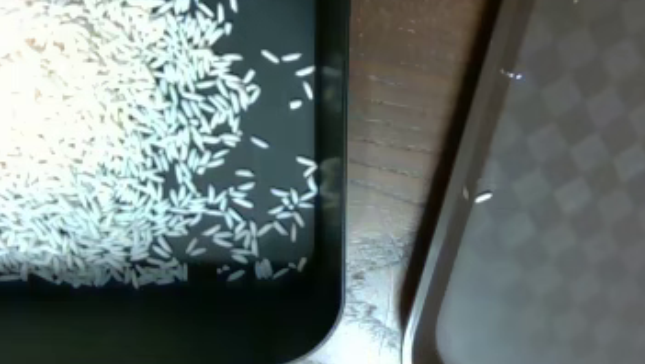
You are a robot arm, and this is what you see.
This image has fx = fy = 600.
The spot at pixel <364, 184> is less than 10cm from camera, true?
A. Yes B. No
B. No

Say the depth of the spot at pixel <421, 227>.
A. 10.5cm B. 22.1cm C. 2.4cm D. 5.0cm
B. 22.1cm

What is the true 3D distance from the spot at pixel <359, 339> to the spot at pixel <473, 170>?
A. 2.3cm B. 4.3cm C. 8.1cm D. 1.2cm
C. 8.1cm

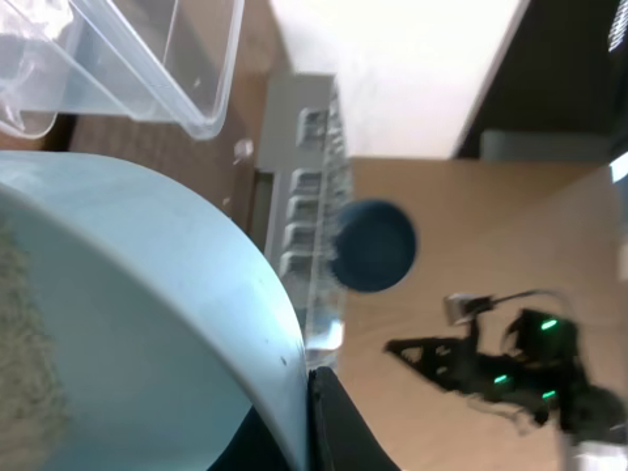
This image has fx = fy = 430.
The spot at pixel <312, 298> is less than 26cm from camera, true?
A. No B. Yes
A. No

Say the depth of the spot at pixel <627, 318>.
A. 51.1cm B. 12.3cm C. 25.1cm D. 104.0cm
D. 104.0cm

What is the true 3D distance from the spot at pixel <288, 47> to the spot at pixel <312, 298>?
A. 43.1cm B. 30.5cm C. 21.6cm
A. 43.1cm

